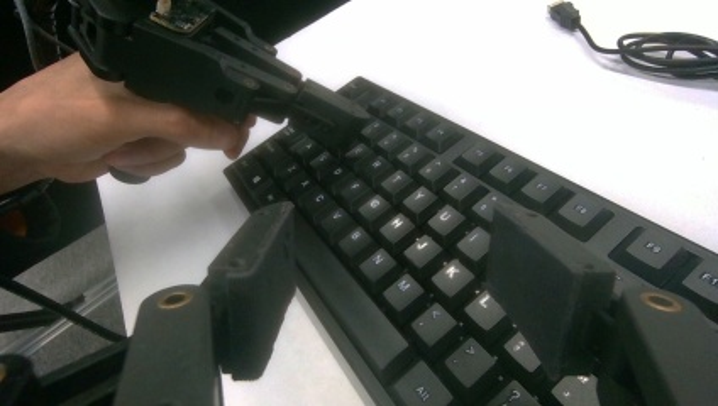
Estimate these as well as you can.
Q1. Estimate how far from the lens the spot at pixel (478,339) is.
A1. ~13.8cm

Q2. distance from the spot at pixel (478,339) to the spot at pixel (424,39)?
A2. ~28.5cm

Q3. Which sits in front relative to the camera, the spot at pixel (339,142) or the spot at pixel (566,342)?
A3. The spot at pixel (566,342)

